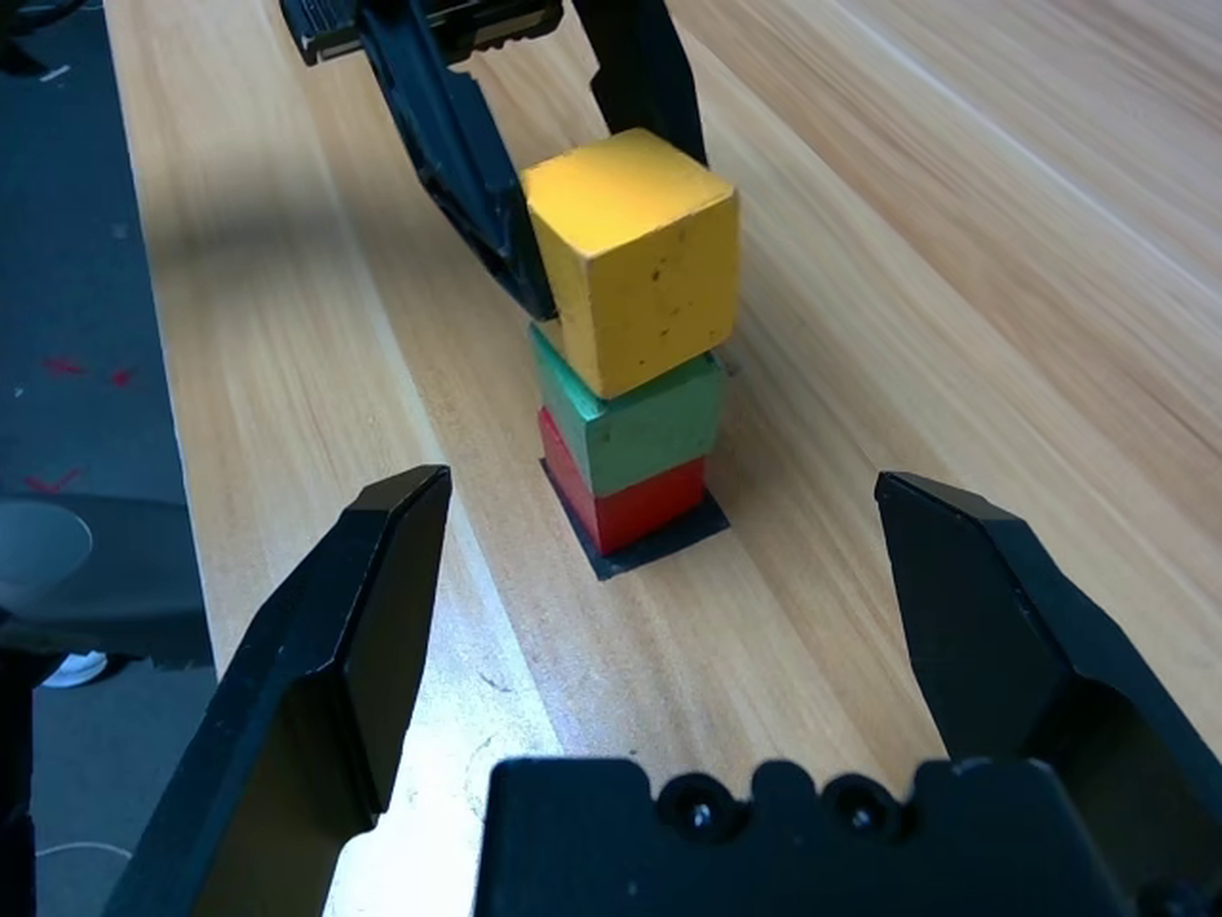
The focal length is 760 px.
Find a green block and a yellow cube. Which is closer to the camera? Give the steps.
Green block: pixel (631, 438), depth ≈ 20.9 cm
Yellow cube: pixel (634, 220), depth ≈ 16.3 cm
Compare the depths: 16.3 < 20.9
Closer: yellow cube
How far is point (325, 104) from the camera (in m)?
0.421
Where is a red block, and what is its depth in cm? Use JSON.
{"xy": [621, 516], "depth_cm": 24.1}
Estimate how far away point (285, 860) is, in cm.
7.4
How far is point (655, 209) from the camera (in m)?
0.165
